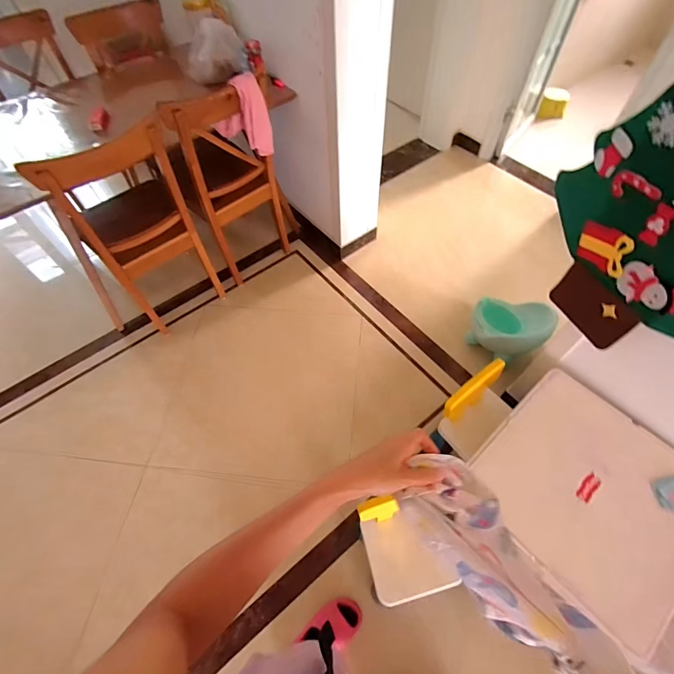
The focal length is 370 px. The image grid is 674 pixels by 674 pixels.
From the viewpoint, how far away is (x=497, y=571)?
0.412 meters

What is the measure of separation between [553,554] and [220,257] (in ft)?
5.624

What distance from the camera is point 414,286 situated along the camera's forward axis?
2.099 metres

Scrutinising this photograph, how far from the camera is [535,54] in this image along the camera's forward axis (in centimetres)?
207.1

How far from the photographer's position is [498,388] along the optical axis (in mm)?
1706

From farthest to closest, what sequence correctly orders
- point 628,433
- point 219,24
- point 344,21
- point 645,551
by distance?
point 219,24, point 344,21, point 628,433, point 645,551

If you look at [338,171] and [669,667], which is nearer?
[669,667]

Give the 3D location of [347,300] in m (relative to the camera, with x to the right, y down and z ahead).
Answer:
(0.055, -0.190, 1.929)

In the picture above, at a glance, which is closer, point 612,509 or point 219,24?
point 612,509

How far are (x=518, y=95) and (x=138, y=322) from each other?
2.555 m

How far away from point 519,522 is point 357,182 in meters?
1.495

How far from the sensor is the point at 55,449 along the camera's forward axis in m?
1.670

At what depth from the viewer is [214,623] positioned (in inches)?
13.08

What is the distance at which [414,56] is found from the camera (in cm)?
235.3

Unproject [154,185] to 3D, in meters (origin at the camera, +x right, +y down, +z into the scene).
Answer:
(-0.986, -0.816, 1.990)

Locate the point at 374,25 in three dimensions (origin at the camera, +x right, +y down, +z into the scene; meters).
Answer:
(0.127, -1.049, 1.242)

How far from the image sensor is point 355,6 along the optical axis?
3.824 ft

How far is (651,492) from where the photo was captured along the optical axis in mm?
980

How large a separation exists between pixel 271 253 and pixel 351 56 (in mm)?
1045

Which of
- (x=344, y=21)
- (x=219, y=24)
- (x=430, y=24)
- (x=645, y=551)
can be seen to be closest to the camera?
(x=645, y=551)

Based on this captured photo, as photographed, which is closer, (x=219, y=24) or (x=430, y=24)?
(x=219, y=24)

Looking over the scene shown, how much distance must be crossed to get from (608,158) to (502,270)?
4.132ft

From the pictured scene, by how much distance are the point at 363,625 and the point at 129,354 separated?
153.8 centimetres
